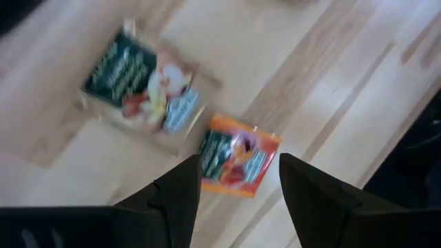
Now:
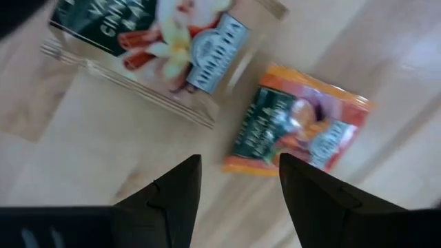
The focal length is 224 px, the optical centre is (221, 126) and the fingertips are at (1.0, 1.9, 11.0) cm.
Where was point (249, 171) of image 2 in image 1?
[203, 188]
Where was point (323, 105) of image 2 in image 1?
[250, 140]
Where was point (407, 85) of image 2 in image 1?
[300, 126]
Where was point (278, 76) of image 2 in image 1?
[221, 122]
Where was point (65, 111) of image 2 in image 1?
[74, 145]
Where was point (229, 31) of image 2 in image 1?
[190, 96]
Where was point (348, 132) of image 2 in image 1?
[267, 158]
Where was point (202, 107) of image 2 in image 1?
[171, 142]
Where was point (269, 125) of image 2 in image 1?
[216, 154]
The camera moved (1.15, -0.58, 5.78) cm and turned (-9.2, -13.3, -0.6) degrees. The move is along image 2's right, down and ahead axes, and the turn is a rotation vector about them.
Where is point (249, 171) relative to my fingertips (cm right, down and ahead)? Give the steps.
In image 1: (203, 188)
Lens distortion: small
Corrected for the turn = (203, 188) rotated by (9.2, 13.3, 0.6) degrees = (255, 151)
Parallax in y = 151 - 171 = -20 px
Pixels from centre = 151 - 126 = 25 px
Depth = (focal length · move down - pixels from centre · move ahead) / parallax = (224 · (-0.58) - 25 · 5.78) / (-20) = (-129.92 - 144.5) / (-20) = -274.42 / (-20) = 13.7 cm
Right of the camera = (x - centre x) · depth / focal length = (249 - 221) · 13.7 / 224 = 1.7 cm
Down from the camera = (y - centre y) · depth / focal length = (171 - 126) · 13.7 / 224 = 2.8 cm
From the fingertips = (right, down, depth) - fingertips = (1.7, 2.8, 13.7) - (1.0, 1.9, 11.0) = (0.7, 0.9, 2.7) cm
Between the fingers? no
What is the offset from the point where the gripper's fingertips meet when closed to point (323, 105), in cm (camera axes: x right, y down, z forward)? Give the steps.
In image 1: (250, 140)
Lens distortion: small, but the shift is too small to rely on once the turn is undone
Estimated depth ≈ 12.4 cm
Right of the camera = (x - centre x) · depth / focal length = (323 - 221) · 12.4 / 224 = 5.6 cm
Down from the camera = (y - centre y) · depth / focal length = (105 - 126) · 12.4 / 224 = -1.2 cm
From the fingertips = (right, down, depth) - fingertips = (5.6, -1.2, 12.4) - (1.0, 1.9, 11.0) = (4.6, -3.1, 1.4) cm
Between the fingers? no
